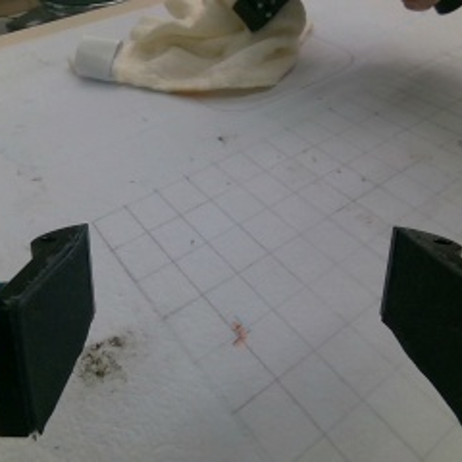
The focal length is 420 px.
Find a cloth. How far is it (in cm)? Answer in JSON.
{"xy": [214, 49], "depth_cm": 31.6}
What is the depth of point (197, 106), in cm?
29.9
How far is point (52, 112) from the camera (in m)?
0.300
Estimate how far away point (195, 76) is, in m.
0.316
